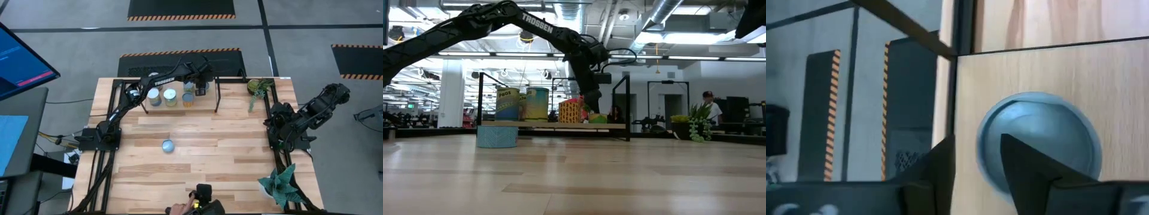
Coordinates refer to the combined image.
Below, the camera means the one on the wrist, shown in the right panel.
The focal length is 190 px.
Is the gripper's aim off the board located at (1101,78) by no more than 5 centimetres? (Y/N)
N
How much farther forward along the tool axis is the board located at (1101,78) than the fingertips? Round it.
2 centimetres
